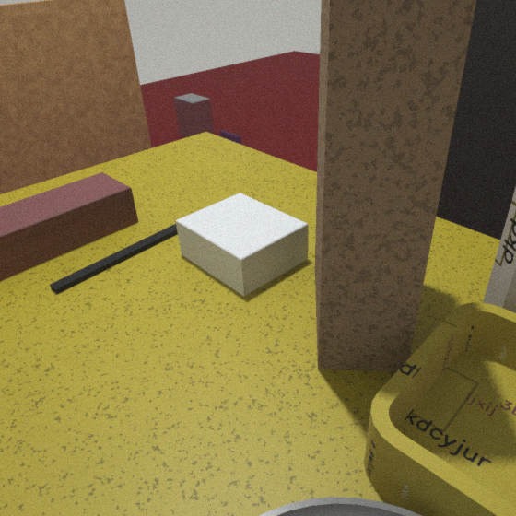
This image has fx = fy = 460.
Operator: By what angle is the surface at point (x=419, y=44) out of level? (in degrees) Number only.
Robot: 90
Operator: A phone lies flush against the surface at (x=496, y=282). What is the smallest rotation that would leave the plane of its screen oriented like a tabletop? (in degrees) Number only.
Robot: 90
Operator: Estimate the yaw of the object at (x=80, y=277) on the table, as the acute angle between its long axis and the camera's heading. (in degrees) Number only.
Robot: 46
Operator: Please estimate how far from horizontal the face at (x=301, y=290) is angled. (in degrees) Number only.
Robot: 0
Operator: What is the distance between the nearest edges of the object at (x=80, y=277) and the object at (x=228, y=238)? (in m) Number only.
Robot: 0.031
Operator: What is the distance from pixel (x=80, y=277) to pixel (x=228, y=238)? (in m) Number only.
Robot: 0.127
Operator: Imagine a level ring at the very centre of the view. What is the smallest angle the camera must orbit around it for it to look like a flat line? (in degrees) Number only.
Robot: 34
